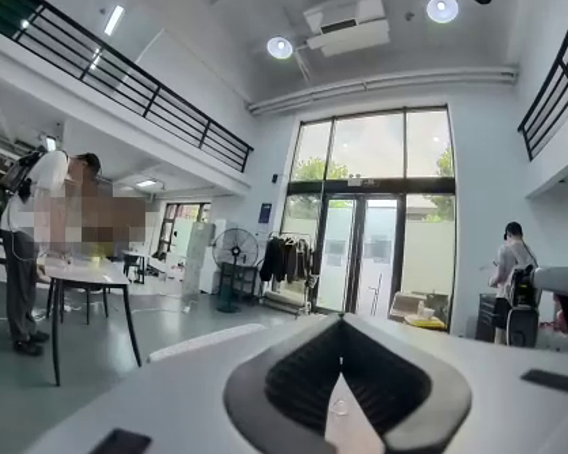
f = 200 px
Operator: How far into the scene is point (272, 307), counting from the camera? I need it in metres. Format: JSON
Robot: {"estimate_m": 4.16}
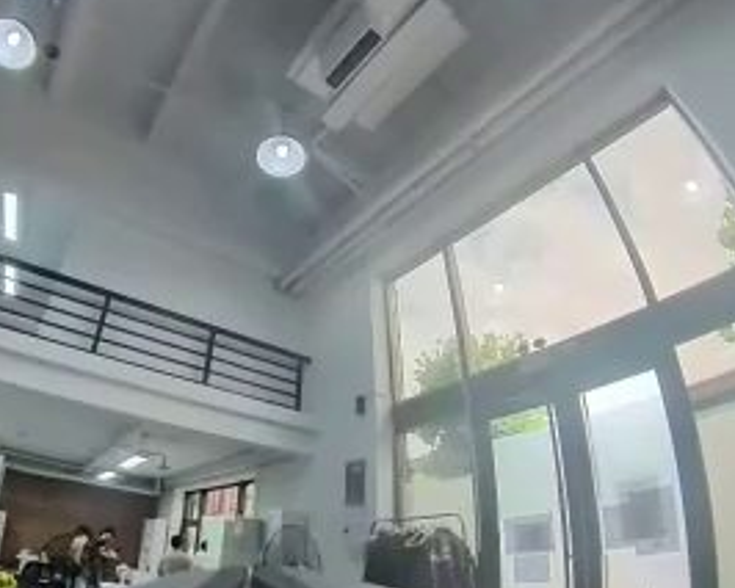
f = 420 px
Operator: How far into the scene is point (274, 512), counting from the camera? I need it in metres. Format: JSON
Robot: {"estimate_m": 4.40}
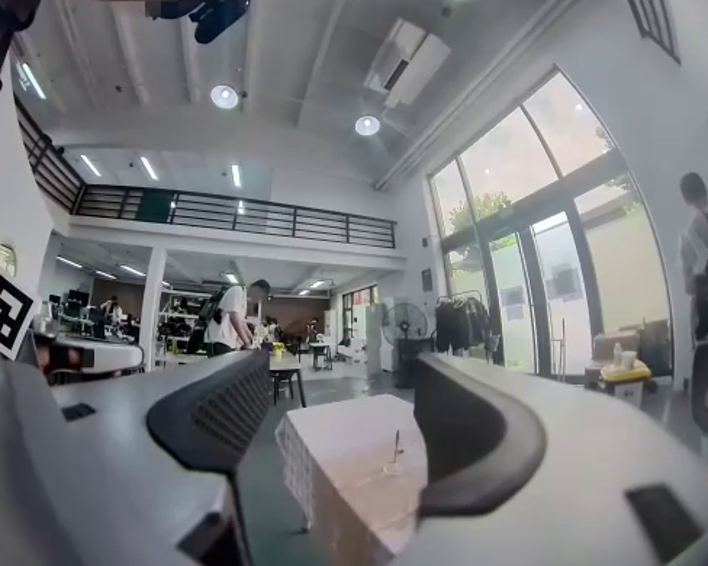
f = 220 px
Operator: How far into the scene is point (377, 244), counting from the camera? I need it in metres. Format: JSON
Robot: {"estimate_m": 5.44}
